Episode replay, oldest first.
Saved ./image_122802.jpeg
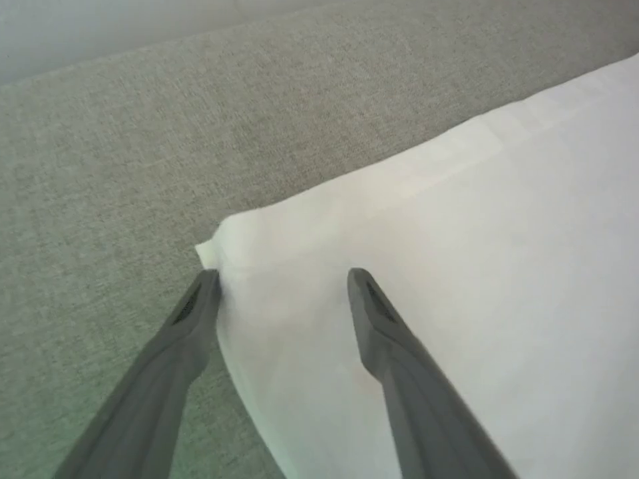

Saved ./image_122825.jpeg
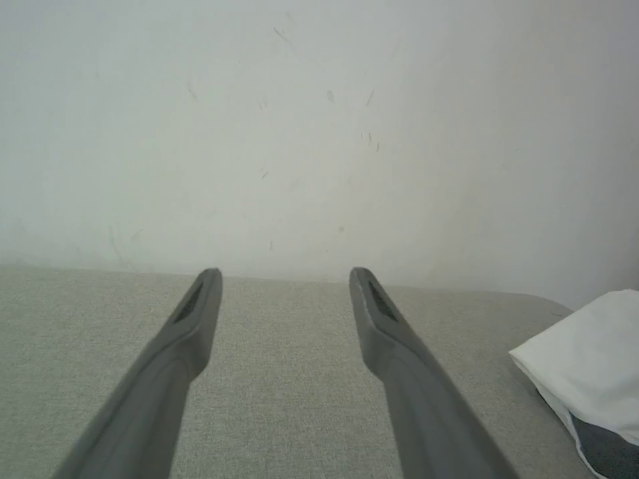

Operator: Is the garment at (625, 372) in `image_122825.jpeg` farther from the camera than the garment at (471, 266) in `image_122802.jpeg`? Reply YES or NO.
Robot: YES.
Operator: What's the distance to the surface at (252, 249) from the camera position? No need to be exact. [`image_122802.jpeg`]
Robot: 12 centimetres.
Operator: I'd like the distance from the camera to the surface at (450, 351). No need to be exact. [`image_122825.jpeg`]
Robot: 38 centimetres.
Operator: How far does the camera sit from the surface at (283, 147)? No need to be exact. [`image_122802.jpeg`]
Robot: 14 centimetres.
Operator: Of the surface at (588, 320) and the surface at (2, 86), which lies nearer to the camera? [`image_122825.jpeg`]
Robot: The surface at (588, 320).
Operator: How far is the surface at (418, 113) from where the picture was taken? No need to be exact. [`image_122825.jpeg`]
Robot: 54 centimetres.
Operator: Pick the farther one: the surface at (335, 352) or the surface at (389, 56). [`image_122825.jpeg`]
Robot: The surface at (389, 56).
